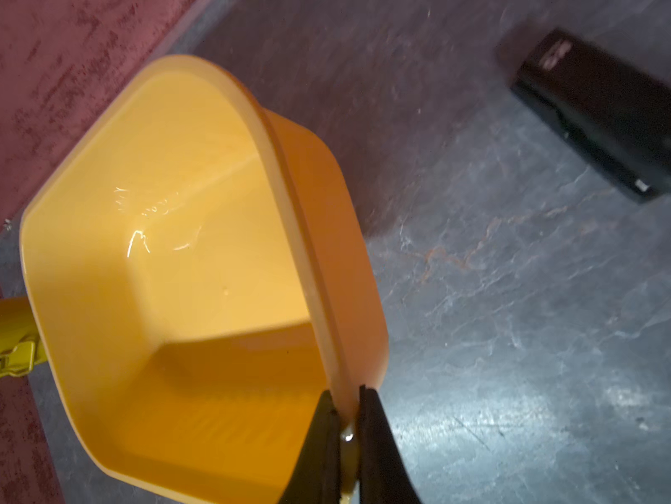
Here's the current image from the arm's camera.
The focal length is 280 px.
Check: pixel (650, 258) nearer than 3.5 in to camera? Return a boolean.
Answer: False
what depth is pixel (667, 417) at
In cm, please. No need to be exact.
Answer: 17 cm
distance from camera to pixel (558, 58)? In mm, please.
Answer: 143 mm
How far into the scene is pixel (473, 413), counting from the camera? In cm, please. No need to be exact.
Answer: 22 cm
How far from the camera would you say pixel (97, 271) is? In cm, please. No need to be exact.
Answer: 23 cm
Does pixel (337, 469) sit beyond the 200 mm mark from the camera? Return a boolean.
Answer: False
